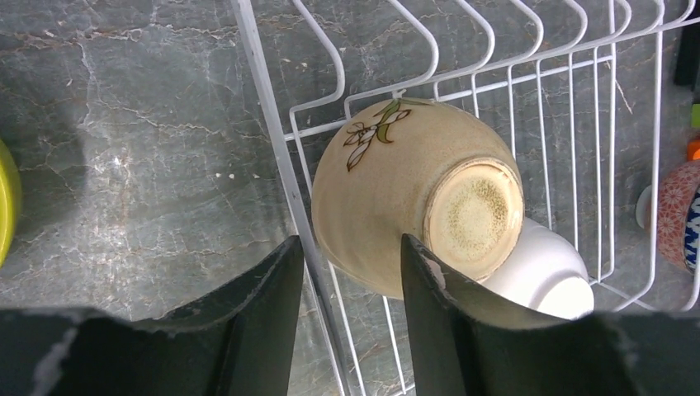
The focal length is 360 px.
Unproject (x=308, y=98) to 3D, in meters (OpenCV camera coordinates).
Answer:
(-0.028, -0.060, 0.213)

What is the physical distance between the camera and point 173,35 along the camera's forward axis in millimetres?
180

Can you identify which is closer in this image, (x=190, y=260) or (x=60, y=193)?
(x=60, y=193)

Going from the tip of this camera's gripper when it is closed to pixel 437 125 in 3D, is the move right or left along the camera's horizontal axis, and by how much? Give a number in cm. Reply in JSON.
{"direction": "right", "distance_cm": 3.9}

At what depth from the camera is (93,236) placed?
0.182m

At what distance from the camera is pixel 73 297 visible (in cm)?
18.3

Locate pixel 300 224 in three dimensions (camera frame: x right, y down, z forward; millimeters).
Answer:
(-34, 16, 222)

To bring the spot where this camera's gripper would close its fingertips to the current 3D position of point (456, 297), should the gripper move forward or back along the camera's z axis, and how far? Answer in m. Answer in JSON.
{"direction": "back", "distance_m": 0.065}

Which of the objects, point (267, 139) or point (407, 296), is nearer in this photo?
point (407, 296)

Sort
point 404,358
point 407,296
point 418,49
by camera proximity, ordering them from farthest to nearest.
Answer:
point 404,358
point 418,49
point 407,296

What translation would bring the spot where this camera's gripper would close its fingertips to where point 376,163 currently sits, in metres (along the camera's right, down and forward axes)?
(0.011, -0.034, 0.012)

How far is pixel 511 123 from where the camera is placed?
0.914 ft

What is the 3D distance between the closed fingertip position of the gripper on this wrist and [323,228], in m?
0.038

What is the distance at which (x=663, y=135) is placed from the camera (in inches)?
14.23

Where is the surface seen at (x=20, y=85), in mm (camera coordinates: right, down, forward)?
(-152, -52, 161)

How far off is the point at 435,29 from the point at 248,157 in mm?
150

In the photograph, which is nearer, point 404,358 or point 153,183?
point 153,183

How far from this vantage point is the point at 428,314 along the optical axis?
0.093 m

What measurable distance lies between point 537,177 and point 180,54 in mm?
277

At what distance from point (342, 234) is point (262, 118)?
8.5 centimetres

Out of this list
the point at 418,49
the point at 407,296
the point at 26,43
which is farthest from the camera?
the point at 418,49

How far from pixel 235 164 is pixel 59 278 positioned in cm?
10.4

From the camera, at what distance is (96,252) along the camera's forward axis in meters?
0.183

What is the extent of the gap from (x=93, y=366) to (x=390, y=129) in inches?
5.74

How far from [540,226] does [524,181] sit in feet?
0.210

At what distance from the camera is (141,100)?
0.590ft

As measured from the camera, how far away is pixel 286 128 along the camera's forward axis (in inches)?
8.31
